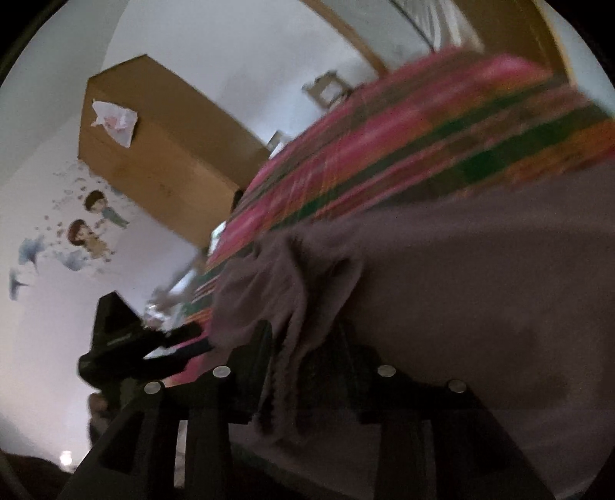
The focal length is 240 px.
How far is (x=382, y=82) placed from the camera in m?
0.439

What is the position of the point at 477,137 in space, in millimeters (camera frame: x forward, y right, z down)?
(152, 157, -117)

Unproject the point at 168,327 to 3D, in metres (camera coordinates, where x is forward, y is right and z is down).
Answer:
(1.175, -0.797, 0.368)

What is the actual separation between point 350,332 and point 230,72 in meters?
1.748

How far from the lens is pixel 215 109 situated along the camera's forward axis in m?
1.315

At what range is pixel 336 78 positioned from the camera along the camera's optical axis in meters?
1.052

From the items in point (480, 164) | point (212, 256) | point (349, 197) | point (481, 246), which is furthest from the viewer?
point (212, 256)

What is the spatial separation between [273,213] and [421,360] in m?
0.355

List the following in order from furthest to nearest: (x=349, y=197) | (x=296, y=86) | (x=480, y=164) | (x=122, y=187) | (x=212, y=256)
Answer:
(x=122, y=187), (x=296, y=86), (x=212, y=256), (x=349, y=197), (x=480, y=164)

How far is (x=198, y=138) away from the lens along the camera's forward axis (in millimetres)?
1163

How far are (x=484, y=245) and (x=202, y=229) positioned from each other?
5.870ft

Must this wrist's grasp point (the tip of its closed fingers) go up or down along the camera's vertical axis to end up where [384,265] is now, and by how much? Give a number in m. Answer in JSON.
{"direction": "up", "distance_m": 0.036}

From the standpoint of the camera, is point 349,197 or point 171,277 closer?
point 349,197

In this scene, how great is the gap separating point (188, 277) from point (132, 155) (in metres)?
0.937

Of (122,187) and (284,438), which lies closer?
(284,438)

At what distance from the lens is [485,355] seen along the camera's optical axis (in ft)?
0.264

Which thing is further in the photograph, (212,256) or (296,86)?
(296,86)

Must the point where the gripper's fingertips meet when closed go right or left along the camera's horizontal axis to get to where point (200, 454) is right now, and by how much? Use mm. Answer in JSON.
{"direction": "left", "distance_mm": 28}

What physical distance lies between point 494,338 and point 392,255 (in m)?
0.079

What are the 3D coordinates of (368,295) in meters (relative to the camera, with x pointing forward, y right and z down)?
(0.143, 0.038, 0.020)

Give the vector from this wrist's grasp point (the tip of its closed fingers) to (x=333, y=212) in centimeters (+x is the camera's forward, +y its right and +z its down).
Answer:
(13.3, 2.9, -9.4)

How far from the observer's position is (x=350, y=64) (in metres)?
1.012

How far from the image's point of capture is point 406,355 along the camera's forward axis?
110 millimetres

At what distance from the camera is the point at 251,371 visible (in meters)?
0.081

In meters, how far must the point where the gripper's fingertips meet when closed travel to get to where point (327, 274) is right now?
0.045

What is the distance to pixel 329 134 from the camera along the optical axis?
447 millimetres

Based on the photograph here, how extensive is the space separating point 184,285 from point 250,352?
1.617 meters
